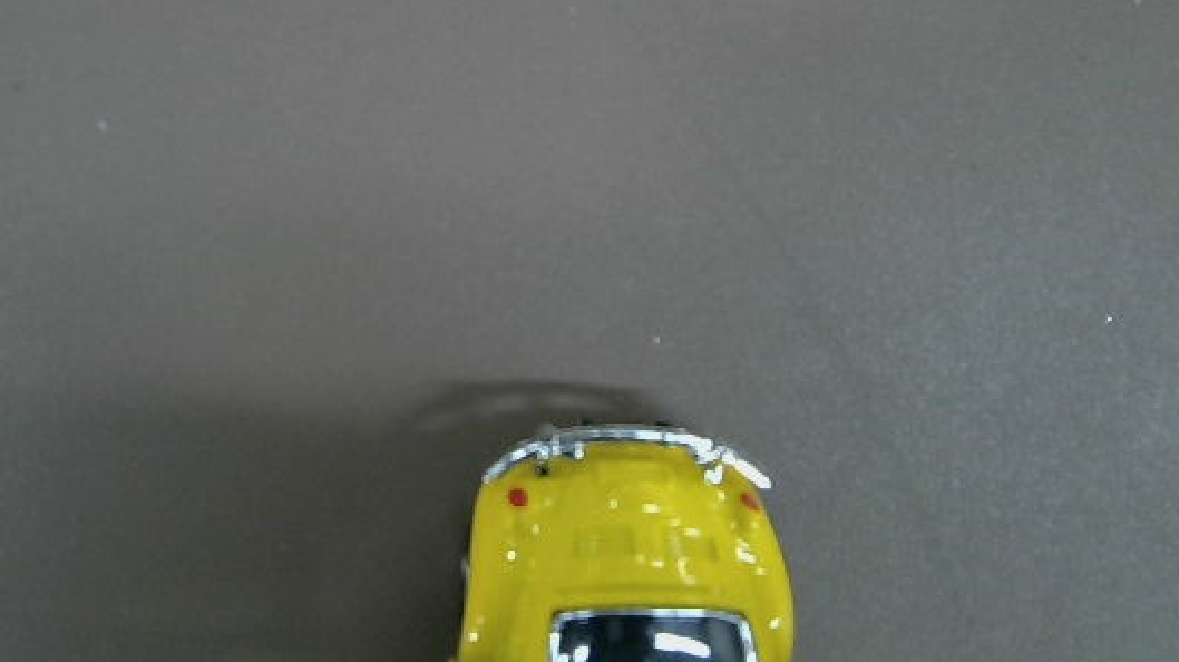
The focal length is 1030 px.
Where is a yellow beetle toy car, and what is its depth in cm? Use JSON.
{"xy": [625, 569], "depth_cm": 13.6}
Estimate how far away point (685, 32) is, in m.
0.16
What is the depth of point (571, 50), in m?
0.16
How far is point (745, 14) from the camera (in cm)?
16.1
